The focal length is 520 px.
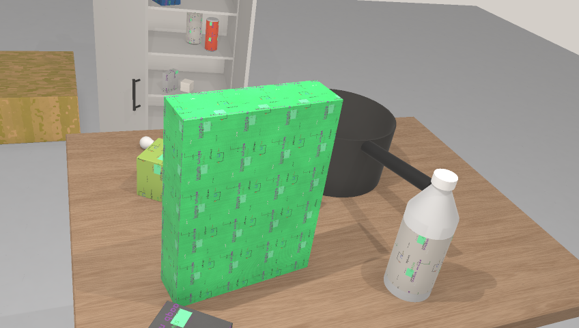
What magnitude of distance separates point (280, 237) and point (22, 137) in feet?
7.065

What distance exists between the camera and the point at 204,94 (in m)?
0.560

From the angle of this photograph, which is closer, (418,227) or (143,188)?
(418,227)

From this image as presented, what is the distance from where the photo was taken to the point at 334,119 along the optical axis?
2.008 feet

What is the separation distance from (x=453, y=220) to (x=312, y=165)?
0.189 metres

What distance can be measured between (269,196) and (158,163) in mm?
237

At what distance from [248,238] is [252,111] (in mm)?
177

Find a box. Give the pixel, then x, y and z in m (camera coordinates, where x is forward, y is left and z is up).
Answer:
(242, 184), at (0.590, 0.053, -0.024)

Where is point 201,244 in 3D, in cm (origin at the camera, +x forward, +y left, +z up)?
(60.7, 10.2, -9.4)

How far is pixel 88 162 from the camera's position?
88.0 centimetres

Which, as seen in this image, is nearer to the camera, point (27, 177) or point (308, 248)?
point (308, 248)

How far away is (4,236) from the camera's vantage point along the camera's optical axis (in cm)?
191.3

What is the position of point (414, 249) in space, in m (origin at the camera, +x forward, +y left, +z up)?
(0.668, -0.160, -0.110)

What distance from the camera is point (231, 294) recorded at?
675 mm

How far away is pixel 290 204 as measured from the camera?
2.133ft

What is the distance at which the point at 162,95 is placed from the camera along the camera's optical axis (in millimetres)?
2222

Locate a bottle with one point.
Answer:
[423, 239]

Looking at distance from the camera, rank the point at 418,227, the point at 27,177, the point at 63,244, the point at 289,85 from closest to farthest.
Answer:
the point at 289,85
the point at 418,227
the point at 63,244
the point at 27,177

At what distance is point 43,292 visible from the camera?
1.723m
